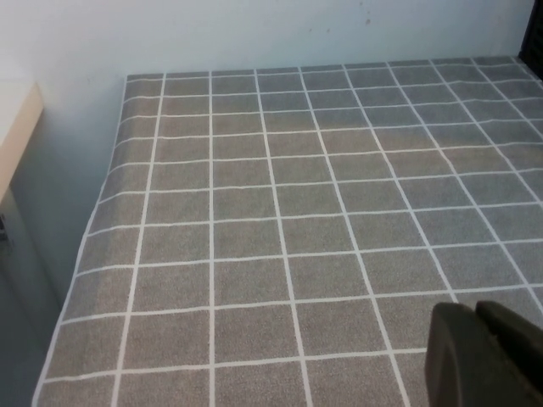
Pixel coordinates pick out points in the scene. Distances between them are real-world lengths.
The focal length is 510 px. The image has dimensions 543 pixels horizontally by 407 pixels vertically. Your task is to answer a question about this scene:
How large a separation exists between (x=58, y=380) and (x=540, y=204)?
0.357m

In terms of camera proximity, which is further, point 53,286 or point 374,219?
point 53,286

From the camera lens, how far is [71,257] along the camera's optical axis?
746 mm

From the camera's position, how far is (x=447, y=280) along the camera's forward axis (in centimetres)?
34.0

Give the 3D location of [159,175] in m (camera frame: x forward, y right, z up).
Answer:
(0.438, -0.093, 0.030)

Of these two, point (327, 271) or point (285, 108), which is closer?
point (327, 271)

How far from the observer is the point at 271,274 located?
0.347m

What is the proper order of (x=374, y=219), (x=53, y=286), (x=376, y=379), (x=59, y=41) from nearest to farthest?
(x=376, y=379), (x=374, y=219), (x=59, y=41), (x=53, y=286)

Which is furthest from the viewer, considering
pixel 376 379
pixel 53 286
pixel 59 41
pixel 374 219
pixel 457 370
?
pixel 53 286

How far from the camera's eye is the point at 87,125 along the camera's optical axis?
615 millimetres

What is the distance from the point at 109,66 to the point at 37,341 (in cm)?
43.2

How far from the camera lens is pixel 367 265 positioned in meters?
0.352

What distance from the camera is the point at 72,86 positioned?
0.582m

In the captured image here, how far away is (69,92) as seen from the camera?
1.924 ft

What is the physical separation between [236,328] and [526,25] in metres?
0.504

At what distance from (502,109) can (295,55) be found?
22.7 centimetres

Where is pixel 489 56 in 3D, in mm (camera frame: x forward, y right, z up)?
(605, 259, 181)

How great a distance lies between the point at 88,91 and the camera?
587 mm

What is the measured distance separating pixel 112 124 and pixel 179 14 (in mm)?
158

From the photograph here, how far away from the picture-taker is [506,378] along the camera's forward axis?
7.8 cm

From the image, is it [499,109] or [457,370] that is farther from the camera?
[499,109]

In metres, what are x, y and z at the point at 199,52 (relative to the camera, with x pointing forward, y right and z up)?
(0.571, -0.076, 0.176)

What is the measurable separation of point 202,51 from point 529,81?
35.6 centimetres
